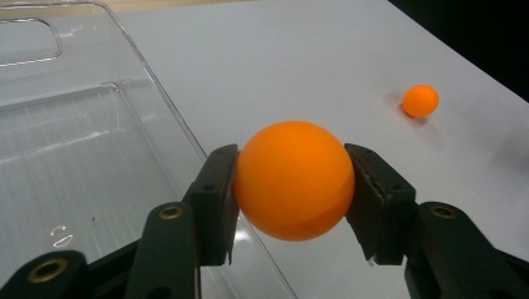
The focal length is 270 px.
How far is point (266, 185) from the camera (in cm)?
7.3
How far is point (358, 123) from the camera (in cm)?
31.4
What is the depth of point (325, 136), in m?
0.079
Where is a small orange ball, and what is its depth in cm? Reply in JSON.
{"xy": [421, 96], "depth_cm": 32.3}
